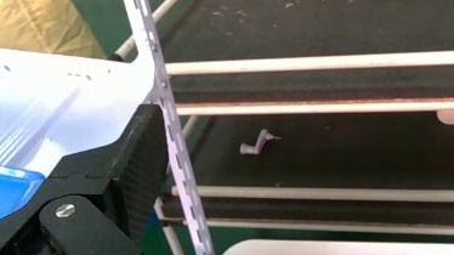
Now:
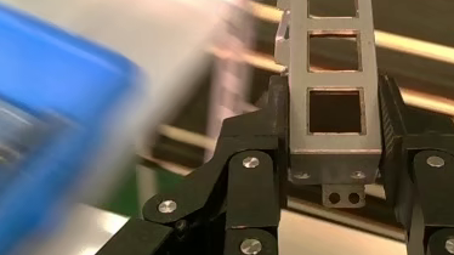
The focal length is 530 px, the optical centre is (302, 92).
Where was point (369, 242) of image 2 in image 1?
[328, 248]
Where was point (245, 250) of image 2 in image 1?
on the gripper
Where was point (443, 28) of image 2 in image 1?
[387, 33]
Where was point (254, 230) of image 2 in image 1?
on the gripper
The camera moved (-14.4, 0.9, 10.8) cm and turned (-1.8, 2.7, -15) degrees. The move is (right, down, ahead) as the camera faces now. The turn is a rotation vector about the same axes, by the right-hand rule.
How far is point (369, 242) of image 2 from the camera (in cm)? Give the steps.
Same point in image 1: (328, 248)
Lens distortion: small
Corrected for the turn = (328, 248) rotated by (1.8, -2.7, 15) degrees = (264, 228)
Shift in x = 264 − 369 = -105 px
Pixels from centre = 264 − 302 = -38 px
Depth = (focal length × move right − pixels from centre × move ahead) ÷ shift = (530 × (-14.4) − (-38) × 10.8) ÷ (-105) = (-7632 − (-410.4)) ÷ (-105) = -7221.6 ÷ (-105) = 68.8 cm
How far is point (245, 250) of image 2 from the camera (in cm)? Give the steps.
Same point in image 1: it moves with the camera, so can't triangulate
Depth by eye ≈ 9.4 cm
